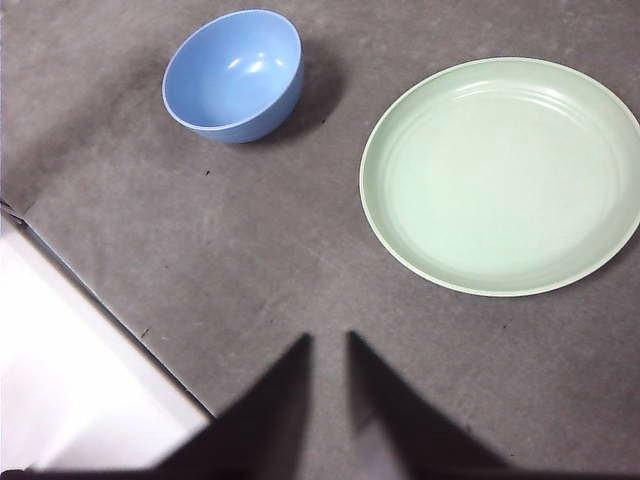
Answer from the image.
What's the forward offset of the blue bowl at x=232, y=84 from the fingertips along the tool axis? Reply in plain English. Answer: About 15.3 inches along the axis.
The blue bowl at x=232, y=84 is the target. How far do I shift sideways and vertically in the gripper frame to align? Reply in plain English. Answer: Aligning the claw with the blue bowl at x=232, y=84 in the tool frame takes 3.9 inches to the left and 2.0 inches up.
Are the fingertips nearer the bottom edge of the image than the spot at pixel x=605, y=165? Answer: Yes.
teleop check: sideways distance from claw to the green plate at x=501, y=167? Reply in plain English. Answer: Roughly 5.3 inches to the right for the green plate.
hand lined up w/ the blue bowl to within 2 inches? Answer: No.
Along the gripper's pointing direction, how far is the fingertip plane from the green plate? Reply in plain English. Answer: Roughly 9.7 inches ahead of the tips.
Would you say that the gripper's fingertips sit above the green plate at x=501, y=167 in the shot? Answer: No.
